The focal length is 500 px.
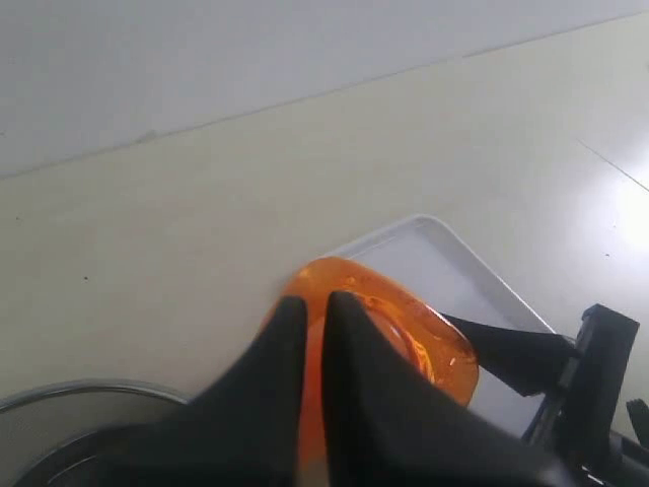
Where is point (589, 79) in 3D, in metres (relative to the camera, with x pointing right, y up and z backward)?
(0.457, 0.242, -0.865)

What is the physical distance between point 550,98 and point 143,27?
2.030ft

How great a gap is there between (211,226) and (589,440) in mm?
343

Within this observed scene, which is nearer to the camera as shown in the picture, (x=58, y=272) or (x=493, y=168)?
(x=58, y=272)

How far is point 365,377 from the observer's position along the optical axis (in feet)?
0.256

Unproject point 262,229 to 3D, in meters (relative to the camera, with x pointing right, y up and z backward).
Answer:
(-0.058, -0.009, -0.472)

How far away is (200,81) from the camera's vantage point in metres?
0.512

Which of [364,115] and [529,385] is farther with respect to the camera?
[364,115]

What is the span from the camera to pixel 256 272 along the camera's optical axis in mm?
437

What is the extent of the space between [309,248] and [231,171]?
11.9 centimetres

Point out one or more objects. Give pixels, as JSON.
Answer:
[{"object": "bottle", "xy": [431, 350]}]

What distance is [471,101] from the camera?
0.722 meters

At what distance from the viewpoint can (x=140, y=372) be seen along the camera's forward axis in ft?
1.172

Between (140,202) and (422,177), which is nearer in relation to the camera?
(140,202)

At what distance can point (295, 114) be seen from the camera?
23.78 inches

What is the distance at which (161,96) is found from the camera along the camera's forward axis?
1.629 ft

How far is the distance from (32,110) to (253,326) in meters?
0.253

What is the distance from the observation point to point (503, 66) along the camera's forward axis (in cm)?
82.0
